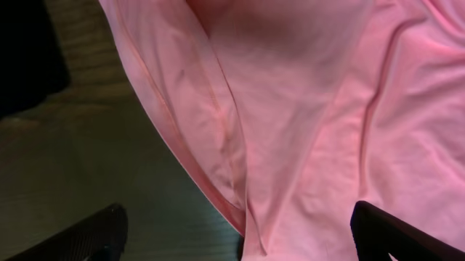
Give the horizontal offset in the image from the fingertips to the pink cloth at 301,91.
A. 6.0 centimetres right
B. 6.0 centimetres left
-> A
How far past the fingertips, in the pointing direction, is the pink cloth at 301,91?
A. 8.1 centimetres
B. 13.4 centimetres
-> B
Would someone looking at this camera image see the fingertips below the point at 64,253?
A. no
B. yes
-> A
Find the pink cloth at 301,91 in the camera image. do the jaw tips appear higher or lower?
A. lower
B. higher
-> A
